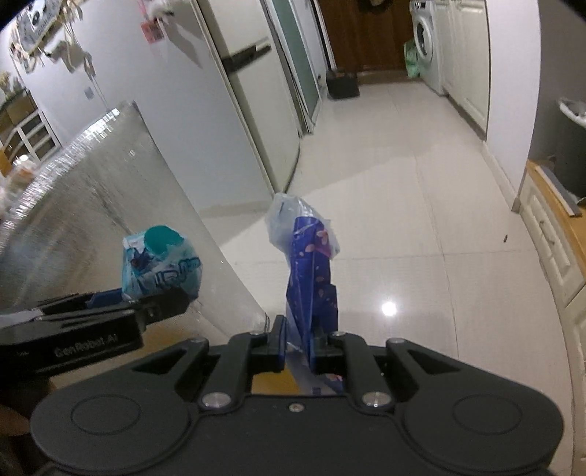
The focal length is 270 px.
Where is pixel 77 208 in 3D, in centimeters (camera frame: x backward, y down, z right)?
(-26.8, -6.0, -29.2)

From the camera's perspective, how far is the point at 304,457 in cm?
4.0

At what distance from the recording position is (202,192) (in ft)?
4.07

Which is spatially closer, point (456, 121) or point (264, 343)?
point (264, 343)

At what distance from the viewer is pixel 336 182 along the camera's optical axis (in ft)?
4.17

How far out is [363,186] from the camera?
1.21 m

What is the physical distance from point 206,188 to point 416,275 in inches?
38.74

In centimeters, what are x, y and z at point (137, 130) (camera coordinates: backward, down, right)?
(-36.7, -20.8, -27.3)

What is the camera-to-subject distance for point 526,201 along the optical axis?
0.77 meters

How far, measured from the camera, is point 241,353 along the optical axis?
8.3 centimetres

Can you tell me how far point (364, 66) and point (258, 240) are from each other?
7.724 feet

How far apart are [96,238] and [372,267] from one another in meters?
0.82

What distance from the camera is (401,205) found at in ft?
3.51

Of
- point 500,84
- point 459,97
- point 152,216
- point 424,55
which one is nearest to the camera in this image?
point 152,216

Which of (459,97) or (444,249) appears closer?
(444,249)

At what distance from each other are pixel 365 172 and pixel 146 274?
1.25m

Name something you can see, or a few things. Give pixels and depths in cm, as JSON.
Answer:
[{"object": "blue wrapper", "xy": [310, 278], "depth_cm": 12.0}, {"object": "washing machine", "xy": [425, 40], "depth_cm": 149.9}]

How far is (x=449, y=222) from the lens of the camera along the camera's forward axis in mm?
948
